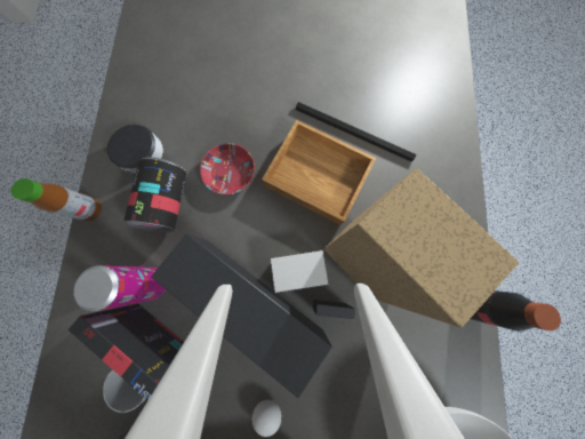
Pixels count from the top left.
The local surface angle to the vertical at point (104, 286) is 90°.
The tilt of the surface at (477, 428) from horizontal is 57°.
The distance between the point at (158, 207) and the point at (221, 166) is 13.6 centimeters.
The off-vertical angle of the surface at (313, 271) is 90°.
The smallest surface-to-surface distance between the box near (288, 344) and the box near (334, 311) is 1.6 centimeters.
